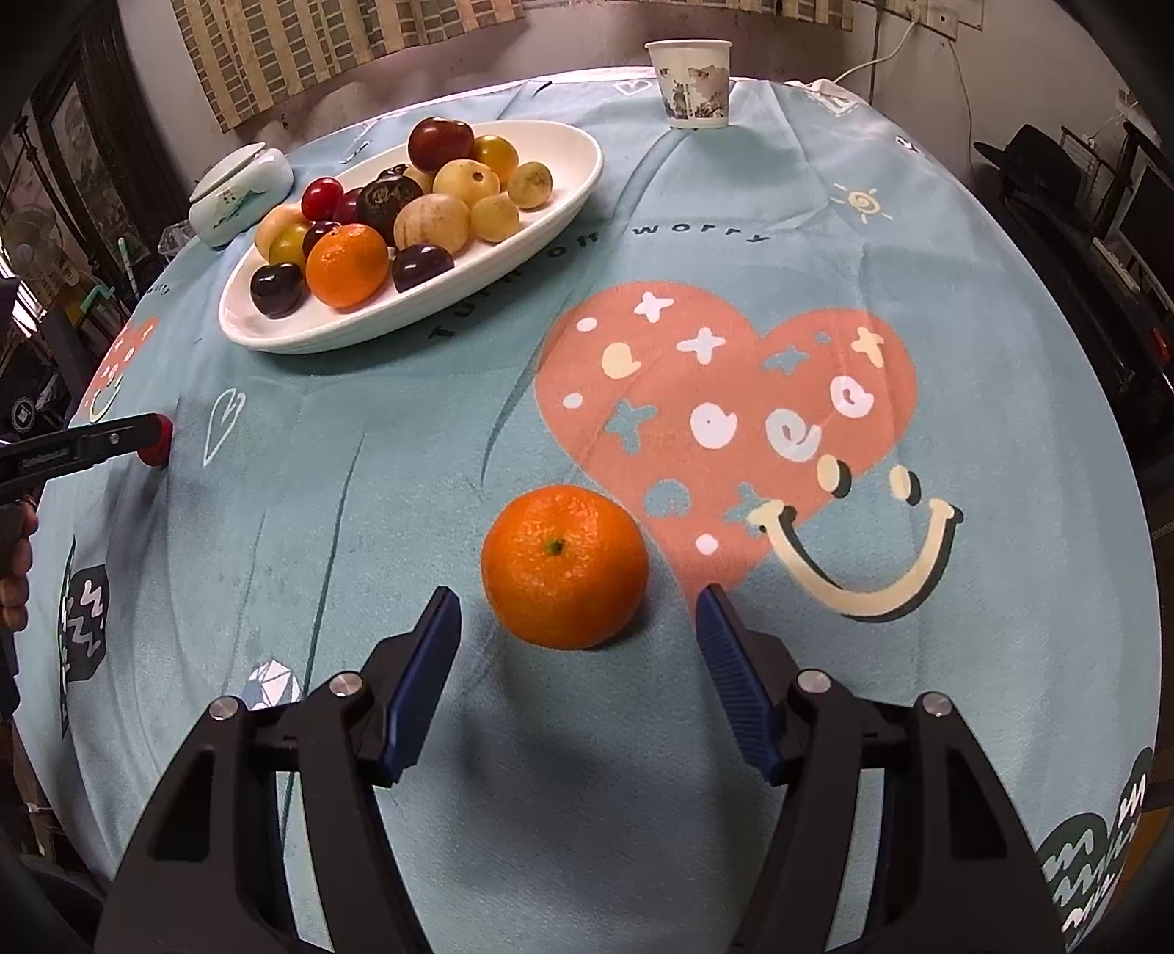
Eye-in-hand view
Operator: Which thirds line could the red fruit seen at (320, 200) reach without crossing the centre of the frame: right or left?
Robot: Left.
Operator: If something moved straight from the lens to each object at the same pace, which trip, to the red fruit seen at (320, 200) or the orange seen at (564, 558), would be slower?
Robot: The red fruit.
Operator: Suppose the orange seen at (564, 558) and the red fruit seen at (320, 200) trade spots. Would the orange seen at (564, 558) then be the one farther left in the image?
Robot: Yes.
